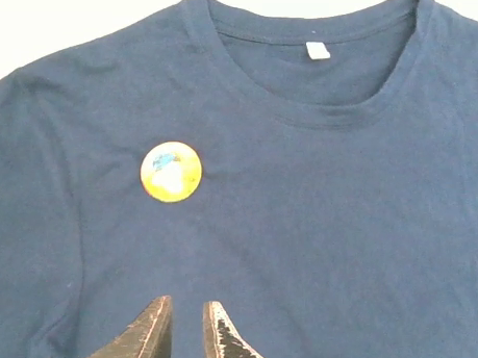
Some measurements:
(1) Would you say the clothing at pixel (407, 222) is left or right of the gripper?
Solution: right
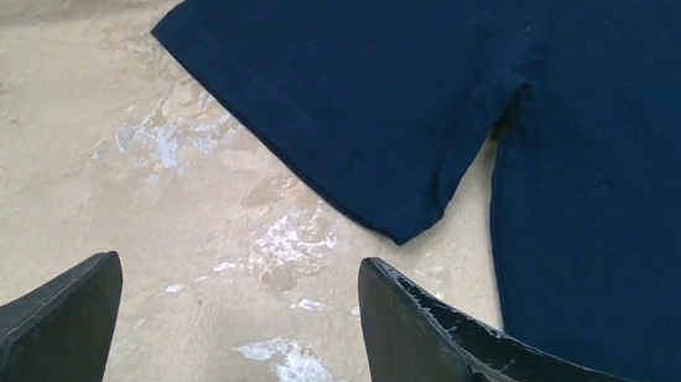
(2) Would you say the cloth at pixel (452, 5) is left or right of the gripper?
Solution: right
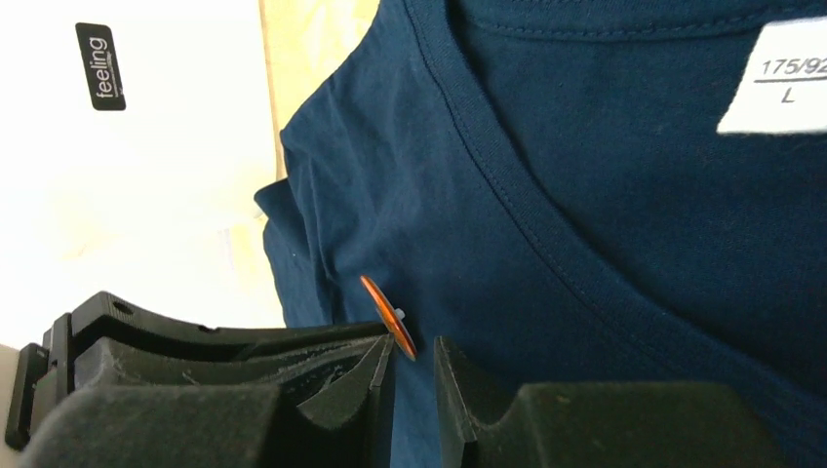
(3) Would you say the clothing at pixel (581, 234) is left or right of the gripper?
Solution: right
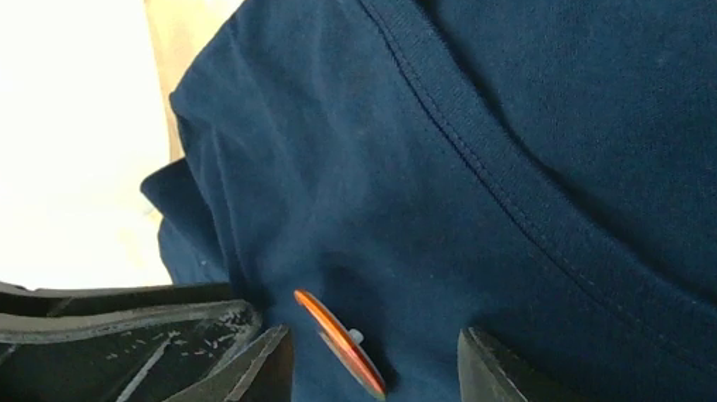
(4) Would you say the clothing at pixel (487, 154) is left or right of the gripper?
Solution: right
